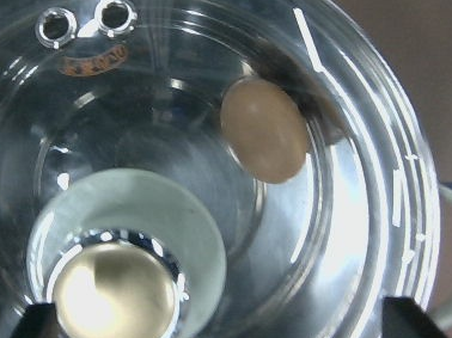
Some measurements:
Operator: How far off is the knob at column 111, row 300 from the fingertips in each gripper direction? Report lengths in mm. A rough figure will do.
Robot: left: 32, up: 0 and forward: 11
